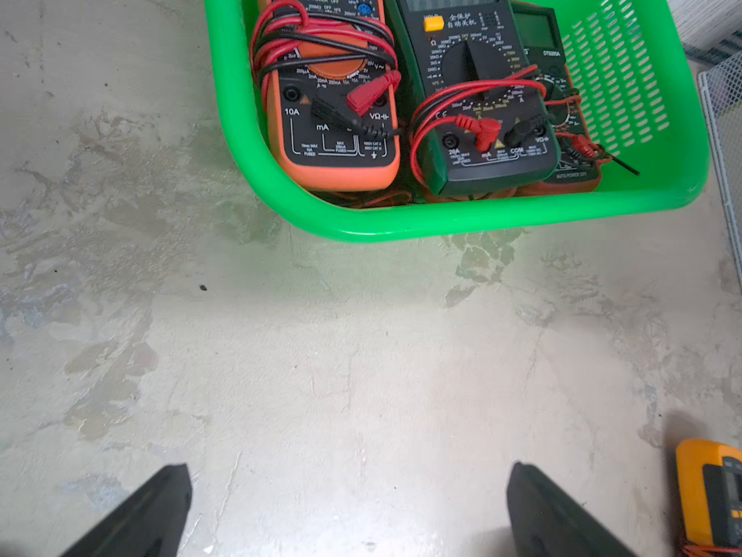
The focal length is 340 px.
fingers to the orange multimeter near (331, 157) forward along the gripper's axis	13.4 centimetres
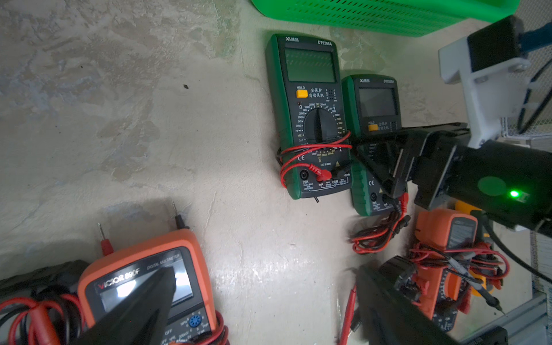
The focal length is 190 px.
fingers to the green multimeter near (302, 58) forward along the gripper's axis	17.6 centimetres
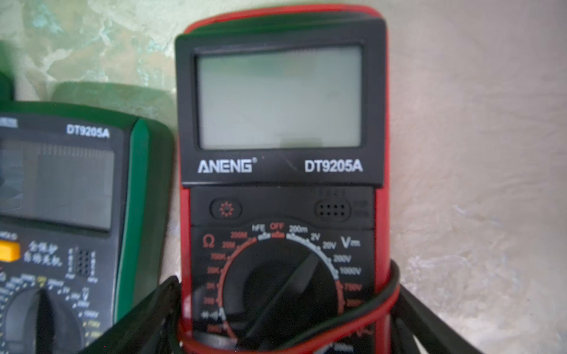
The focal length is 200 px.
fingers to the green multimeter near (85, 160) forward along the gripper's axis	2.3 centimetres
